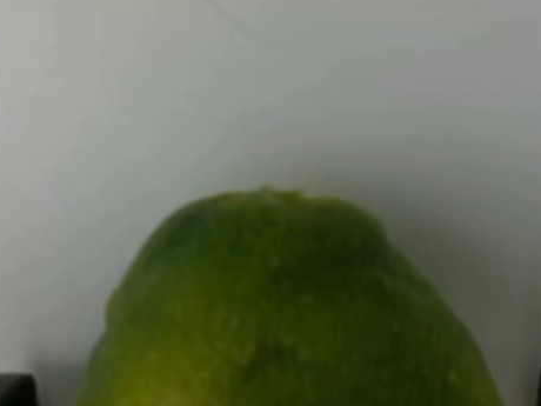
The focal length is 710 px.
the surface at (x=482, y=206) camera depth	12.5 centimetres.
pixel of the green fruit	(x=288, y=348)
